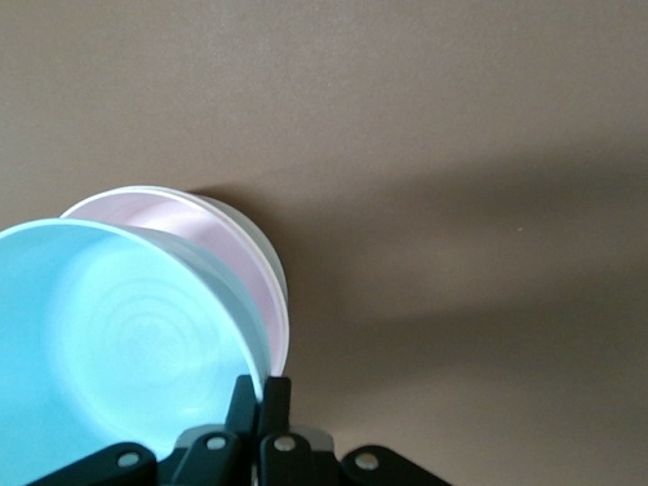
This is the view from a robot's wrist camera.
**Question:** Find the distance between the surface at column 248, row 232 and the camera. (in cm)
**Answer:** roughly 23.1 cm

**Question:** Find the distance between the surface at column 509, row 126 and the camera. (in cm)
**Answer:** roughly 21.7 cm

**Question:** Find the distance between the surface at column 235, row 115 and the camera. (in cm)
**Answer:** roughly 23.5 cm

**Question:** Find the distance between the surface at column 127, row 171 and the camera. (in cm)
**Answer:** roughly 25.1 cm

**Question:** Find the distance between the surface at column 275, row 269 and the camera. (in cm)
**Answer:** roughly 23.7 cm

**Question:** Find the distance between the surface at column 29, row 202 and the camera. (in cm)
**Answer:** roughly 26.5 cm

